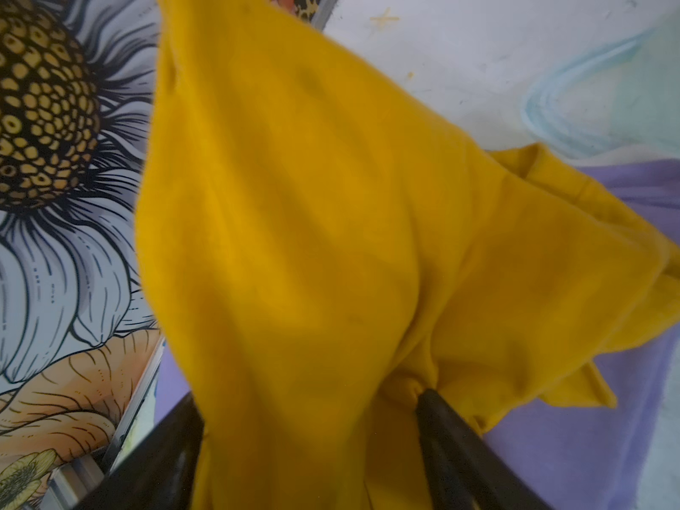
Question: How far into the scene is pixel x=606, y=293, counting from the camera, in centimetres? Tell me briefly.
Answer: Relative to the camera, pixel x=606, y=293 sits at a depth of 10.5 cm.

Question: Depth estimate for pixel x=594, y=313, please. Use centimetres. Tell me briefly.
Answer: The range from the camera to pixel x=594, y=313 is 10.5 cm.

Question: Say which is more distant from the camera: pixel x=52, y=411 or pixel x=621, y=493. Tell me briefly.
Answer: Of pixel x=52, y=411 and pixel x=621, y=493, the one farther from the camera is pixel x=52, y=411.

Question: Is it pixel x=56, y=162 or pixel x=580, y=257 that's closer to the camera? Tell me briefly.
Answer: Of pixel x=56, y=162 and pixel x=580, y=257, the one in front from the camera's view is pixel x=580, y=257.

